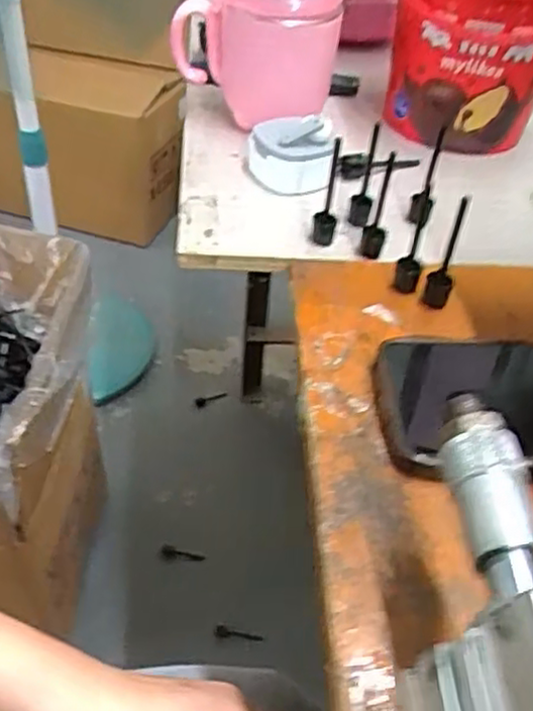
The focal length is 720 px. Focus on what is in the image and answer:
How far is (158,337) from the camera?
1410 millimetres

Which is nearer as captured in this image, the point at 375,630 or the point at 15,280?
the point at 375,630

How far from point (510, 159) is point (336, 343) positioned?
0.877 ft

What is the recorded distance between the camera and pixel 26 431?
64.3 cm

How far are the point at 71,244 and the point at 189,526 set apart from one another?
482 mm

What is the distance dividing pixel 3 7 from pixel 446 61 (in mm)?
698

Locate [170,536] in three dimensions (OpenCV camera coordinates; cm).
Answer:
(-14.7, 27.6, 109.3)

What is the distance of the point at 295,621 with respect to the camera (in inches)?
40.52

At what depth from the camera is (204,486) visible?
3.807 ft

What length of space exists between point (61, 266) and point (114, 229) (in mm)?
751

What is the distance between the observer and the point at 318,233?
1.404ft

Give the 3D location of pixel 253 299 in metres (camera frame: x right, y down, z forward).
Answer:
(-0.021, -0.091, 1.192)

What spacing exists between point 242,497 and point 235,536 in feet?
0.237

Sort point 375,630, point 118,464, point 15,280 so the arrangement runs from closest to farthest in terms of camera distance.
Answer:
point 375,630 → point 15,280 → point 118,464

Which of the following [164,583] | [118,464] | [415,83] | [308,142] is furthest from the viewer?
[118,464]

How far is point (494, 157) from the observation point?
0.538 meters

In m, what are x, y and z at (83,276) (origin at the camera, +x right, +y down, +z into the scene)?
(-0.211, -0.091, 0.841)

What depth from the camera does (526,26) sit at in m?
0.457

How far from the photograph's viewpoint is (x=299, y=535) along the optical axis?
1061 mm

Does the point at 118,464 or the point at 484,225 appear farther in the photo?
the point at 118,464

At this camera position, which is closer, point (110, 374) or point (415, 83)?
point (415, 83)

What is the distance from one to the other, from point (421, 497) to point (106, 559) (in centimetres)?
87.8

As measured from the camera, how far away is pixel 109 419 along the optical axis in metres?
1.262
